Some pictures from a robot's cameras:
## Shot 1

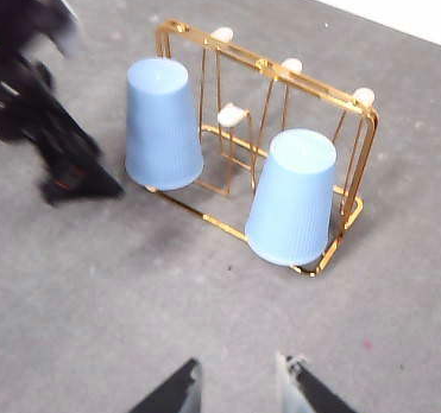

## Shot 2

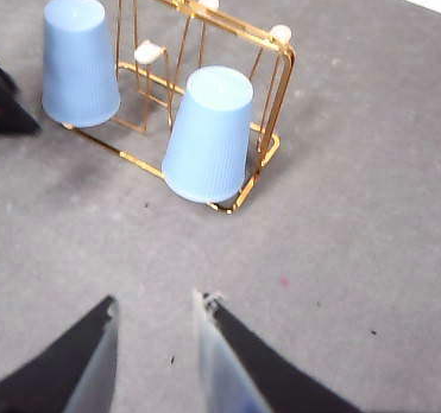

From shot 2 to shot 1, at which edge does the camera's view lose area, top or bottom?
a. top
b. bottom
b
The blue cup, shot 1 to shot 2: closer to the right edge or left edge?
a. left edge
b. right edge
a
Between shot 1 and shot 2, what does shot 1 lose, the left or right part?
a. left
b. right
b
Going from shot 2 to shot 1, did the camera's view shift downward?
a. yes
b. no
b
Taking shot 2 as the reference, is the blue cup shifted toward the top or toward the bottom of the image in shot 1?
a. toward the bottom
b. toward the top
a
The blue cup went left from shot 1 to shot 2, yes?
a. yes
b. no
a
